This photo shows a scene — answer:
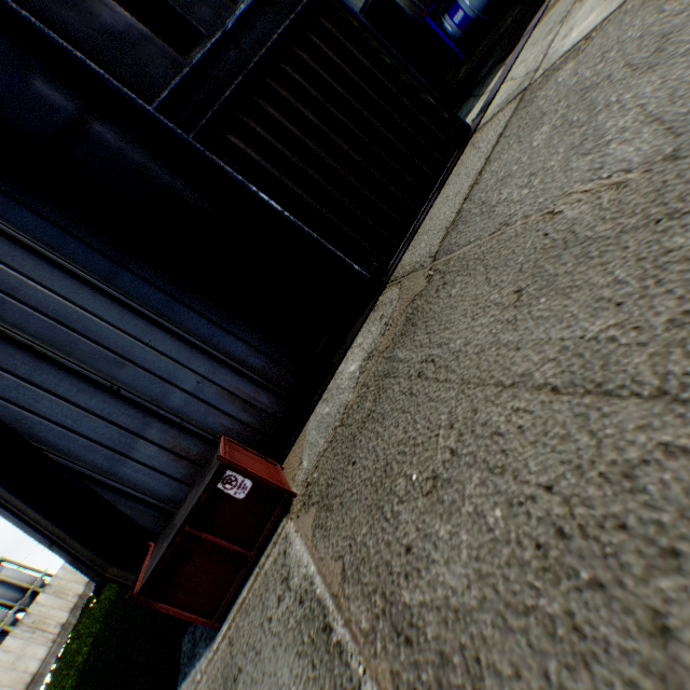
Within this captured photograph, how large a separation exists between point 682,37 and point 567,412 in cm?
445

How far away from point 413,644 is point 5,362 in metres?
6.42

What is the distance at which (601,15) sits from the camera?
5562mm

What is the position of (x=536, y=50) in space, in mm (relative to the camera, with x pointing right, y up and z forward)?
(4253, 6554, 7668)

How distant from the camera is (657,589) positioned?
1.40 metres

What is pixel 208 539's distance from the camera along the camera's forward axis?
14.6 feet

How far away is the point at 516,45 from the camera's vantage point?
9641 mm

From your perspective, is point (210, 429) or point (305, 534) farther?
point (210, 429)

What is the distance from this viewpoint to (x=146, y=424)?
572 cm

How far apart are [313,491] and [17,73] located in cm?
825

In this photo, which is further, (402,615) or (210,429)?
(210,429)

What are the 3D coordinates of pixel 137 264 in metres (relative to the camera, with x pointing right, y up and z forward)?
(-3.49, 1.35, 5.80)

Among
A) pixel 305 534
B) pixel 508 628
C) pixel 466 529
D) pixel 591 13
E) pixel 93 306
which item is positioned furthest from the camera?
pixel 591 13

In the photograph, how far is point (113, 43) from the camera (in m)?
5.69

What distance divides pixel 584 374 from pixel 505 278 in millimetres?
1639

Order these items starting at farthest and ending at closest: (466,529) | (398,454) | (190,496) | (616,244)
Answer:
(190,496), (398,454), (616,244), (466,529)

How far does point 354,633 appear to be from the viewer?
2592 mm

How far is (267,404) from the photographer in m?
6.44

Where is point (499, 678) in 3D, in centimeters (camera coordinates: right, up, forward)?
(75, -162, 168)

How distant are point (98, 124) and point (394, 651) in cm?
847

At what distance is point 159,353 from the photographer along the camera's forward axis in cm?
584

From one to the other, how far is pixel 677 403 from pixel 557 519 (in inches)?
32.7

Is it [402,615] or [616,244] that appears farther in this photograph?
[616,244]
